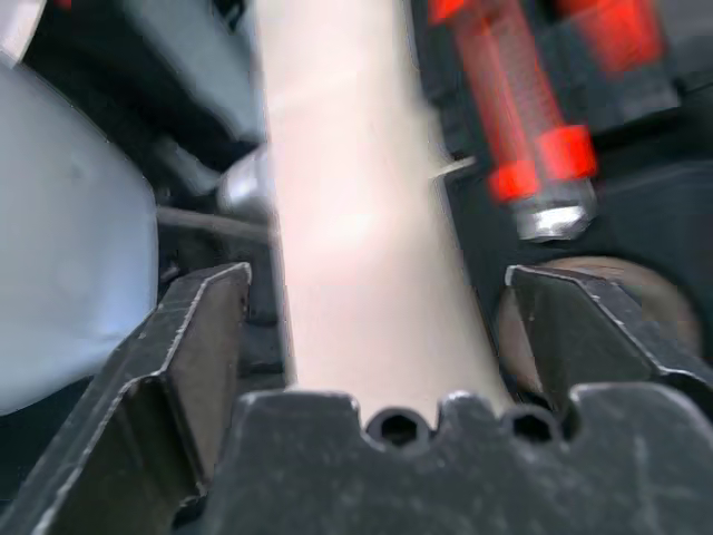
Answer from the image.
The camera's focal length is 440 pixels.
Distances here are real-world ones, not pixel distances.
Q1. Give me the direct distance from pixel (643, 297) to pixel (198, 439). Reply in plain English.
A1. About 12.5 cm.

Q2. Looking at this photo, what's the depth of pixel (637, 154)? Reply in plain English.
A2. 15.2 cm from the camera.

Q3. So how far away from us is pixel (549, 45) in this picture? Reply in plain English.
A3. Its depth is about 17.5 cm.

Q4. Depth comparison between pixel (686, 80) and pixel (198, 439): which is farther? Reply in plain English.
A4. I think pixel (686, 80).

Q5. Tell me the distance from the camera to pixel (526, 307). Reply in plain English.
A5. The camera is 9.6 cm from pixel (526, 307).

Q6. Distance of pixel (643, 297) from the lens? Reply in plain English.
A6. Looks like 12.7 cm.

Q7. what is distance of pixel (577, 327) to the camera
Reply in plain English.
A7. Roughly 7.4 cm.

